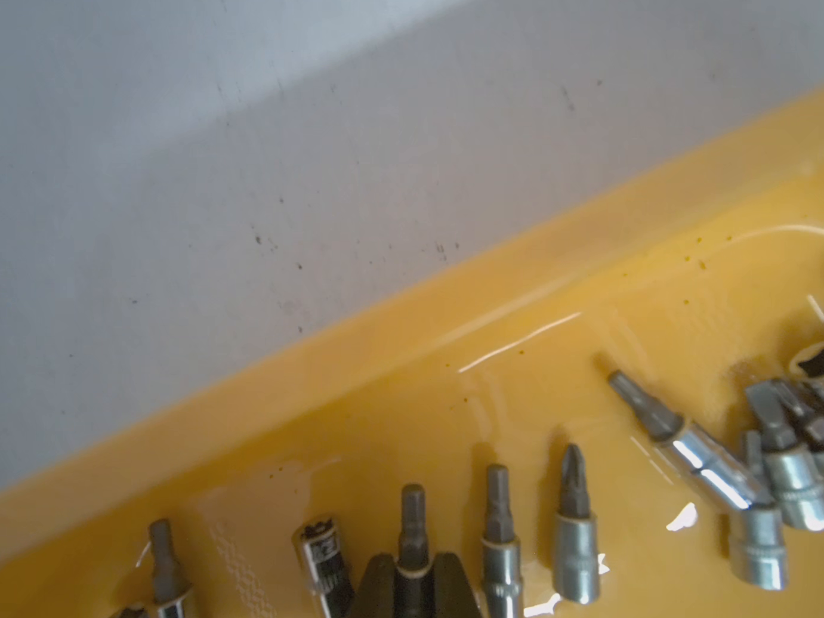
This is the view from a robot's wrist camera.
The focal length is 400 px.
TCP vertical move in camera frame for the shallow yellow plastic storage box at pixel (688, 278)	up
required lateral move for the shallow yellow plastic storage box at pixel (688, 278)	right
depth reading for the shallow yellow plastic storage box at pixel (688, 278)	102 mm
